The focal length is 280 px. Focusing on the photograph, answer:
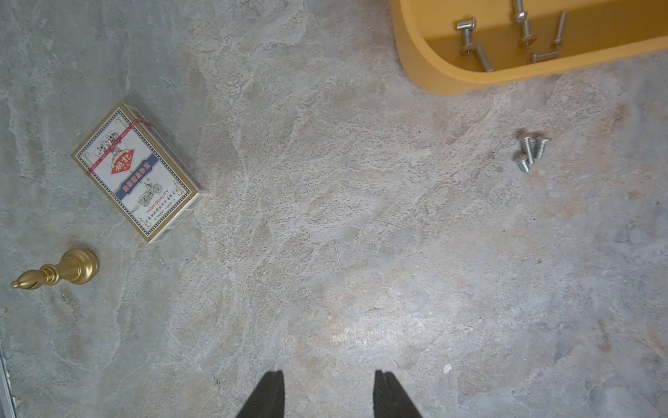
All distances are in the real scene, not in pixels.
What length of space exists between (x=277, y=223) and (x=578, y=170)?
24.6cm

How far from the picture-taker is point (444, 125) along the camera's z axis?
0.745 ft

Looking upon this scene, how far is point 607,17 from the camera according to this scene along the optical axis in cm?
21.4

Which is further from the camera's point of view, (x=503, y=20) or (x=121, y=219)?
(x=121, y=219)

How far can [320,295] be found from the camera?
0.789 feet

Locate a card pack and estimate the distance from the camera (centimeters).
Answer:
(137, 172), 21.8 centimeters

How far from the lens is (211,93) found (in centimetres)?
23.0

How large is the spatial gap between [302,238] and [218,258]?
0.07 meters

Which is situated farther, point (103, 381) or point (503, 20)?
point (103, 381)

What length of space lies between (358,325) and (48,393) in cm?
29.1

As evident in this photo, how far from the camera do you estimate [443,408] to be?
246 millimetres

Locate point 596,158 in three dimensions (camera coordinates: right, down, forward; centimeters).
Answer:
(20.8, -3.7, 22.6)

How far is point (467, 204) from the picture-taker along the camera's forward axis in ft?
0.76

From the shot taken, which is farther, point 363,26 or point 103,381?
point 103,381

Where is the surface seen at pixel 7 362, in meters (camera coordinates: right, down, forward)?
(-0.299, 0.132, 0.253)

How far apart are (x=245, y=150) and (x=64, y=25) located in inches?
6.67

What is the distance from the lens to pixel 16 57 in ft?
0.76

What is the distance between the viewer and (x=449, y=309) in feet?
0.78
